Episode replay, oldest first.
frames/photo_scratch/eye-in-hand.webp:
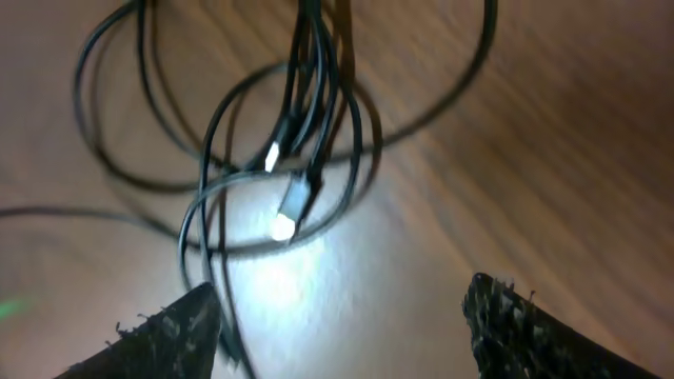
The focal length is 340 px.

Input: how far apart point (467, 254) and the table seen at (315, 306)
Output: 94 mm
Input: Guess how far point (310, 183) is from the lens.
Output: 196 mm
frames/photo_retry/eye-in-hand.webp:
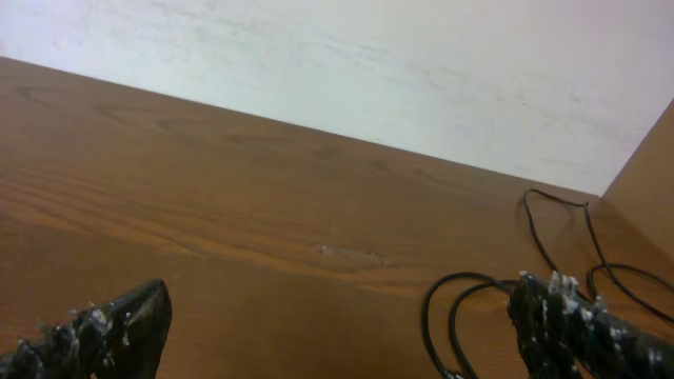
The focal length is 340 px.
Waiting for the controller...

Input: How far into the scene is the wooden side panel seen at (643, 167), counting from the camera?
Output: 589 mm
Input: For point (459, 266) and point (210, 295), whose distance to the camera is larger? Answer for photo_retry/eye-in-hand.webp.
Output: Point (459, 266)
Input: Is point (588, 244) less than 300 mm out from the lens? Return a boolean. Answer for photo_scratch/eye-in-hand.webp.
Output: True
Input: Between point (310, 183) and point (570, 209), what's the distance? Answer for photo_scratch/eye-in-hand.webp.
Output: 132 mm
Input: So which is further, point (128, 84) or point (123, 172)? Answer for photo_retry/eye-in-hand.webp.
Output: Point (128, 84)
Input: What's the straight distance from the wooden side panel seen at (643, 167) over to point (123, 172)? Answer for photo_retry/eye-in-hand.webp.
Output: 803 mm
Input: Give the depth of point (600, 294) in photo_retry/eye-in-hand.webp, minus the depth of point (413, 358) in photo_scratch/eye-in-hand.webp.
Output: 203 mm
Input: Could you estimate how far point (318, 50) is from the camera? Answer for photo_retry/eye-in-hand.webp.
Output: 543 mm
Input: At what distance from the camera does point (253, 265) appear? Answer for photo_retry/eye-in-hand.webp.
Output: 316 mm
